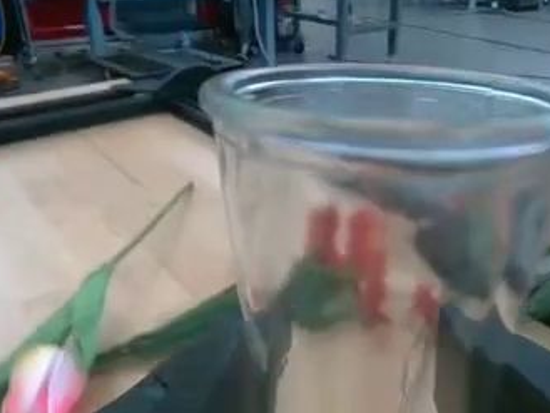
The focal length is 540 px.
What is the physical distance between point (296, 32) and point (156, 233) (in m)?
3.958

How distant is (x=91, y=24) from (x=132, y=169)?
2.930 meters

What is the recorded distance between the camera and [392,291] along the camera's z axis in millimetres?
73

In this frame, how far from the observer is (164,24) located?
365.2 cm

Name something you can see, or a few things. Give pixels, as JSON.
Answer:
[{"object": "clear glass vase", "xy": [397, 234]}]

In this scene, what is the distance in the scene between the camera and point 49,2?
11.918 feet

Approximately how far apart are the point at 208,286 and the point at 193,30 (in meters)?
3.715

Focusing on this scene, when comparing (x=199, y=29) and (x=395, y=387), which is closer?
(x=395, y=387)

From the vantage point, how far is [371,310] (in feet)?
0.244

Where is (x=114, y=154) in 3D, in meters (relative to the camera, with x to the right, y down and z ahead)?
(-0.168, -0.054, 0.583)

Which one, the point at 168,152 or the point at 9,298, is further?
the point at 168,152

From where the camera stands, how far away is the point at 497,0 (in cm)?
516.5

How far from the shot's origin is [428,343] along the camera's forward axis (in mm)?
76

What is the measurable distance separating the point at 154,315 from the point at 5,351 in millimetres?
86

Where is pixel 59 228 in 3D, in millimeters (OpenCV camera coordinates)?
(-174, 18, 446)

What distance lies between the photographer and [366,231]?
71 mm

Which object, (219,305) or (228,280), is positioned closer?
(219,305)

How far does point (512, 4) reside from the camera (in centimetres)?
517.8
